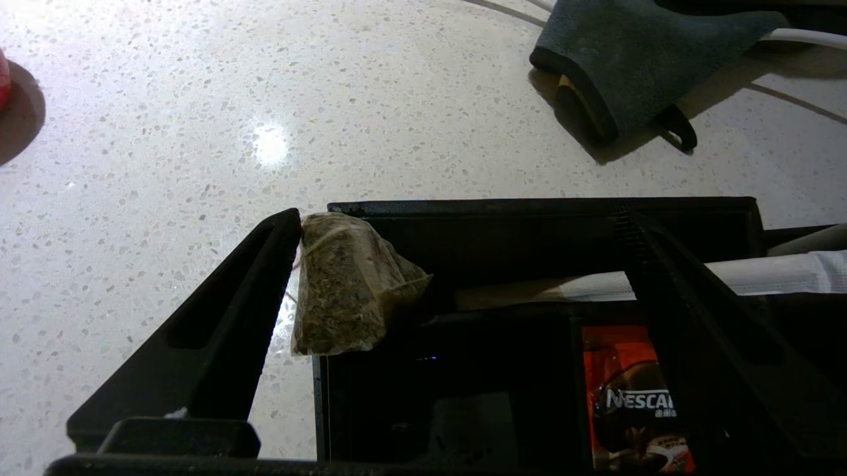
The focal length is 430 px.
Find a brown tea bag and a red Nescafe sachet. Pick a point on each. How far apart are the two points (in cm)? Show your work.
Brown tea bag: pixel (362, 285), depth ≈ 11.3 cm
Red Nescafe sachet: pixel (639, 445), depth ≈ 17.0 cm
Difference in the image plane ≈ 12.4 cm
Depth difference = 17.0 - 11.3 = 5.7 cm
Distance = √(difference in the image plane² + depth difference²) = √(12.4² + 5.7²) = 13.6 cm
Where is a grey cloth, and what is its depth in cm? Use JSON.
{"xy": [636, 51], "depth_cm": 26.5}
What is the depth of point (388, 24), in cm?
29.2
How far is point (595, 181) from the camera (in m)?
0.271
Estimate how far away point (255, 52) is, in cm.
26.9
